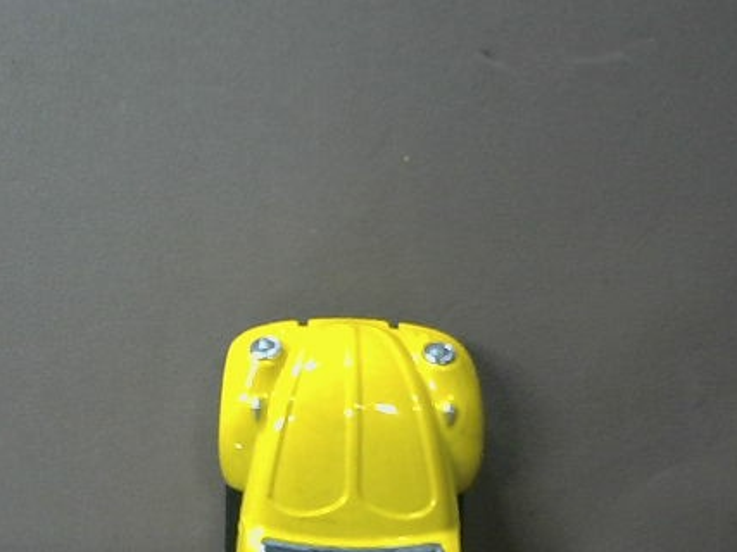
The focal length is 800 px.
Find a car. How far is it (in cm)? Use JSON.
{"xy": [351, 418], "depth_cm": 12.5}
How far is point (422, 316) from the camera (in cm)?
16.2
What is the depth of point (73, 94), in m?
0.165
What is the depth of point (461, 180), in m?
0.162
